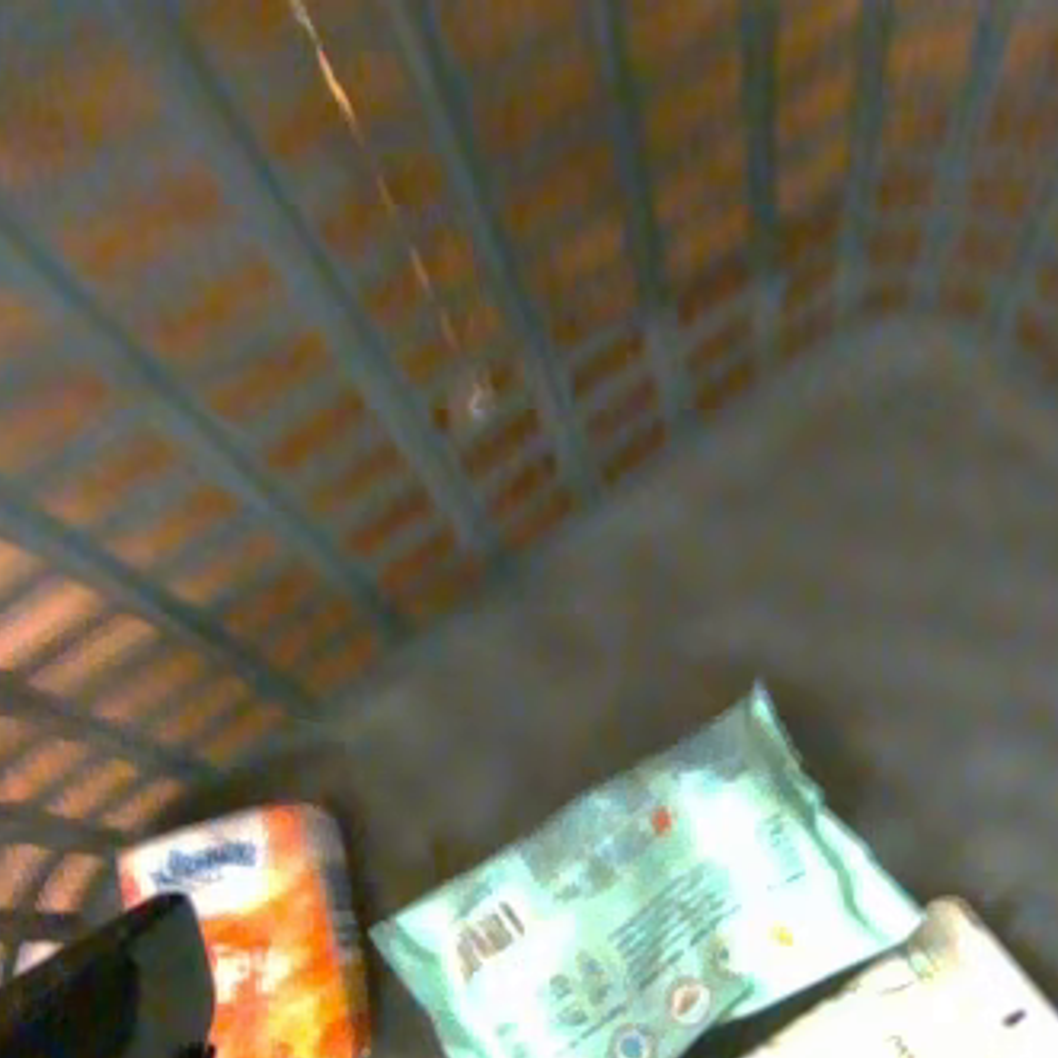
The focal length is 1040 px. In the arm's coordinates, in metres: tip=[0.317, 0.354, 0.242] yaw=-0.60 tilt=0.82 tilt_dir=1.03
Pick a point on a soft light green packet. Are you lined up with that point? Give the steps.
Soft light green packet: pixel (695, 893)
Spot straight below the gripper: (719, 959)
Error right in the picture ≈ -0.006 m
Error up in the picture ≈ 0.016 m
Picture right, in the arm's axes = (cos(yaw), sin(yaw)) = (cos(-0.60), sin(-0.60)) = (0.825, -0.565)
Picture up, in the arm's axes = (-sin(yaw), cos(yaw)) = (0.565, 0.825)
Move = error right * picture right + error up * picture up = -0.006 * (0.825, -0.565) + 0.016 * (0.565, 0.825) = (0.004, 0.017) m
Target = tip + move = (0.317, 0.354) + (0.004, 0.017) = (0.321, 0.371) m
Length of the move = sqrt(0.004^2 + 0.017^2) = 0.017 m
Lined up (within 0.02 m)? 0.017 < 0.02, so yes
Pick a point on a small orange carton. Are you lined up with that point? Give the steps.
Small orange carton: pixel (254, 864)
Spot straight below the gripper: (719, 959)
Error right in the picture ≈ -0.127 m
Error up in the picture ≈ 0.023 m
Picture right, in the arm's axes = (cos(yaw), sin(yaw)) = (cos(-0.60), sin(-0.60)) = (0.825, -0.565)
Picture up, in the arm's axes = (-sin(yaw), cos(yaw)) = (0.565, 0.825)
Move = error right * picture right + error up * picture up = -0.127 * (0.825, -0.565) + 0.023 * (0.565, 0.825) = (-0.092, 0.091) m
Target = tip + move = (0.317, 0.354) + (-0.092, 0.091) = (0.225, 0.445) m
Length of the move = sqrt((-0.092)^2 + 0.091^2) = 0.129 m
Lined up (within 0.02 m)? 0.129 >= 0.02, so no
